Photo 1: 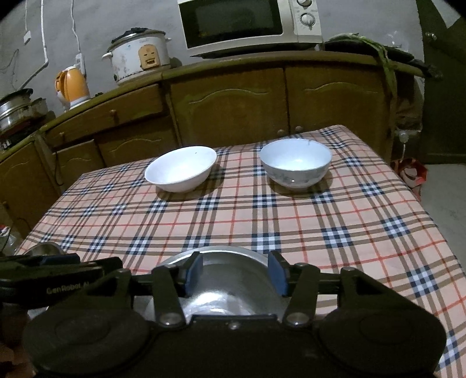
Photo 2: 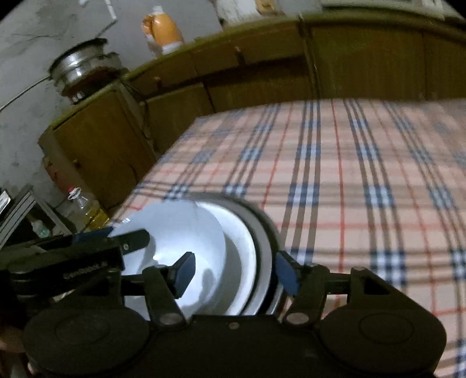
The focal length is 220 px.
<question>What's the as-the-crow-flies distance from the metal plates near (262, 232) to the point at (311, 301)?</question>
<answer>12.1 centimetres.</answer>
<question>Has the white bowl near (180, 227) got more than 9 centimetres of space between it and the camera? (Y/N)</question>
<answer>Y.</answer>
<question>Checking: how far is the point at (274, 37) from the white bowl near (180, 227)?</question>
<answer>60.8 centimetres.</answer>
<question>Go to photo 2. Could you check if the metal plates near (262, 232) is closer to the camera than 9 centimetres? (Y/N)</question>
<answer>N.</answer>
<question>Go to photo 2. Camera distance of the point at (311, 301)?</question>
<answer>6.4 centimetres.</answer>
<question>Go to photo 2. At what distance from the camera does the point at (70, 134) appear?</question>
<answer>78.2 centimetres.</answer>
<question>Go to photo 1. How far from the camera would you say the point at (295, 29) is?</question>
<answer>51.0 centimetres.</answer>
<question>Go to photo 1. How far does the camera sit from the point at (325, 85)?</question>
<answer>55.3 centimetres.</answer>
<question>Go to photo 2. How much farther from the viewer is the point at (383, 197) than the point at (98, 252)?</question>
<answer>10.5 centimetres.</answer>
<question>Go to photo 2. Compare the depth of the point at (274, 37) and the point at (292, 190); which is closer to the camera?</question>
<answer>The point at (292, 190).</answer>
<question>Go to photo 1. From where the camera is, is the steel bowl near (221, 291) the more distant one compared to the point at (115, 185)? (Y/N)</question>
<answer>N.</answer>
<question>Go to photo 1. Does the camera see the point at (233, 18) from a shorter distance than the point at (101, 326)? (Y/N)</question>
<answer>N.</answer>
